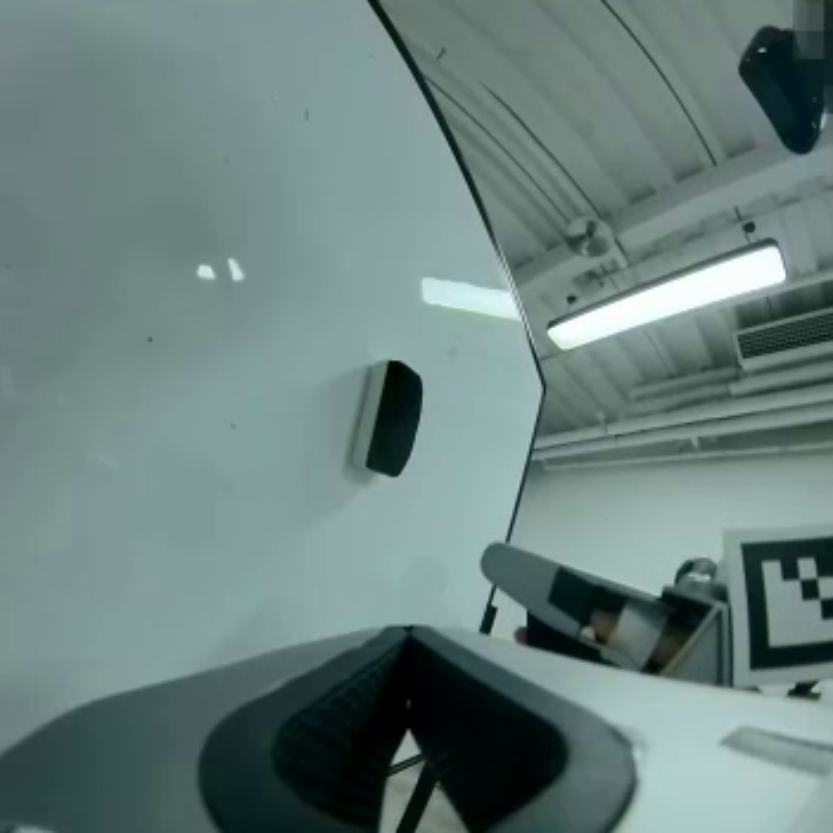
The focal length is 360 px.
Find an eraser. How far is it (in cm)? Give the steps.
Pixel: (392, 421)
Edges: (377, 476), (398, 361)
Span in pixels = √((398 - 377)² + (476 - 361)²) = 117 px
True span ≈ 11.2 cm
Distance from the camera = focal length × true span / span in pixels = 360 × 11.2 / 117 = 34.5 cm
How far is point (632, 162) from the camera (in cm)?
108.0
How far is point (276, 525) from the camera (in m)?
0.268
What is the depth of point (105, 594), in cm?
16.5
